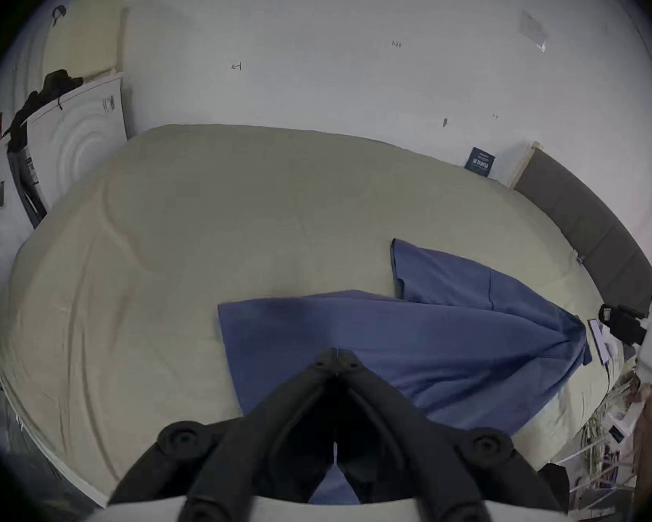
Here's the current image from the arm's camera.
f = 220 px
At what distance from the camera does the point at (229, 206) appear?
379mm

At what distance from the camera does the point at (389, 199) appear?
489mm

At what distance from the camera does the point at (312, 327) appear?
221mm

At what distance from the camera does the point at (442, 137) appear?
874mm

